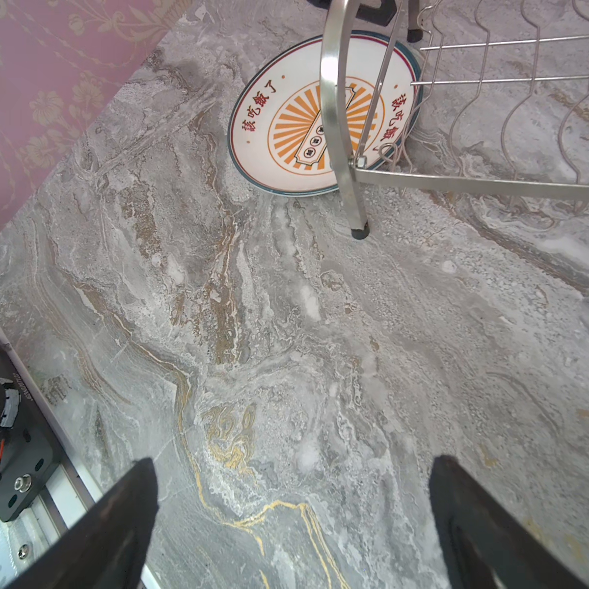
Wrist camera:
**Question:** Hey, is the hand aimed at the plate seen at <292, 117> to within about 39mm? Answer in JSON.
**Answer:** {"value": false}

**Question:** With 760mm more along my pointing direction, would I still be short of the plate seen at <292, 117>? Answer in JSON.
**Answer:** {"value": false}

